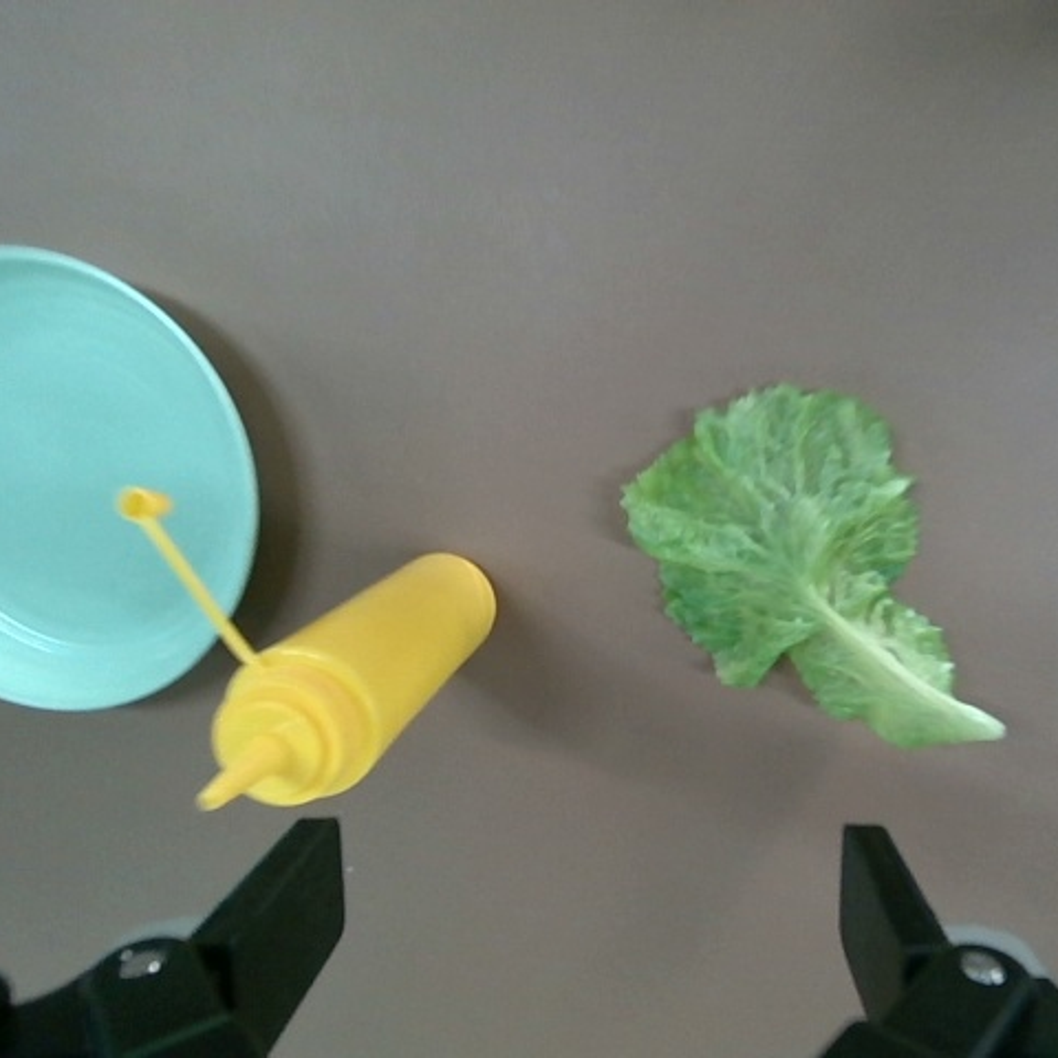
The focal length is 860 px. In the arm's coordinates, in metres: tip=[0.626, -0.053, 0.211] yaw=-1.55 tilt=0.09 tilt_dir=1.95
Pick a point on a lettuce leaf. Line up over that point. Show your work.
Lettuce leaf: pixel (774, 519)
Going straight down, the gripper lands at: (668, 598)
Error right in the image ~ 0.044 m
Error up in the image ~ 0.037 m
Image right, in the arm's axes = (cos(yaw), sin(yaw)) = (cos(-1.55), sin(-1.55)) = (0.021, -1.000)
Image up, in the arm's axes = (-sin(yaw), cos(yaw)) = (1.000, 0.021)
Move = error right * image right + error up * image up = 0.044 * (0.021, -1.000) + 0.037 * (1.000, 0.021) = (0.038, -0.043) m
New position = tip + move = (0.626, -0.053) + (0.038, -0.043) = (0.664, -0.096) m
Length of the move = sqrt(0.038**2 + (-0.043)**2) = 0.057 m
Already lined up (within 0.02 m)? 0.057 >= 0.02, so no
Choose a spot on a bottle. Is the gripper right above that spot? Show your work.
Bottle: pixel (320, 704)
Going straight down, the gripper lands at: (668, 598)
Error right in the image ~ -0.087 m
Error up in the image ~ 0.003 m
Image right, in the arm's axes = (cos(yaw), sin(yaw)) = (cos(-1.55), sin(-1.55)) = (0.021, -1.000)
Image up, in the arm's axes = (-sin(yaw), cos(yaw)) = (1.000, 0.021)
Move = error right * image right + error up * image up = -0.087 * (0.021, -1.000) + 0.003 * (1.000, 0.021) = (0.001, 0.087) m
New position = tip + move = (0.626, -0.053) + (0.001, 0.087) = (0.627, 0.034) m
Length of the move = sqrt(0.001**2 + 0.087**2) = 0.087 m
Lined up (within 0.02 m)? 0.087 >= 0.02, so no
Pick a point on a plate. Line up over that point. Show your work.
Plate: pixel (80, 395)
Going straight down, the gripper lands at: (668, 598)
Error right in the image ~ -0.260 m
Error up in the image ~ 0.089 m
Image right, in the arm's axes = (cos(yaw), sin(yaw)) = (cos(-1.55), sin(-1.55)) = (0.021, -1.000)
Image up, in the arm's axes = (-sin(yaw), cos(yaw)) = (1.000, 0.021)
Move = error right * image right + error up * image up = -0.260 * (0.021, -1.000) + 0.089 * (1.000, 0.021) = (0.084, 0.262) m
New position = tip + move = (0.626, -0.053) + (0.084, 0.262) = (0.710, 0.209) m
Length of the move = sqrt(0.084**2 + 0.262**2) = 0.275 m
Already lined up (within 0.02 m)? 0.275 >= 0.02, so no
